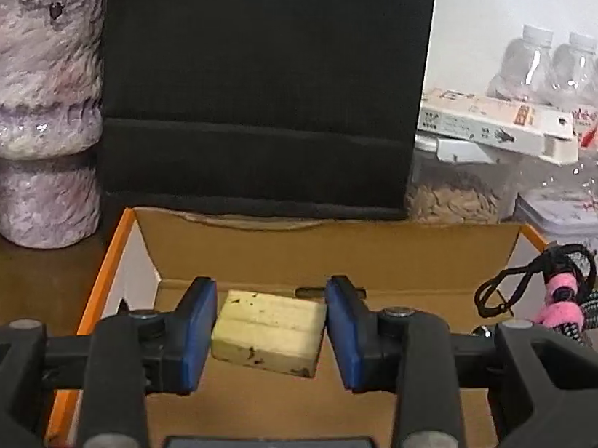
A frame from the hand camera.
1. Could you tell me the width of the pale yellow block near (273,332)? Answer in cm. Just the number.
2.6
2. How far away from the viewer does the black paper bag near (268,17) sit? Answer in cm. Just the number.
40.4
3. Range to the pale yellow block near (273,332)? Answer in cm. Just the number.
12.8
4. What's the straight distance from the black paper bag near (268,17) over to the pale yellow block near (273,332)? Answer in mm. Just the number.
313
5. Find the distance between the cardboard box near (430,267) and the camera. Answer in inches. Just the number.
17.2
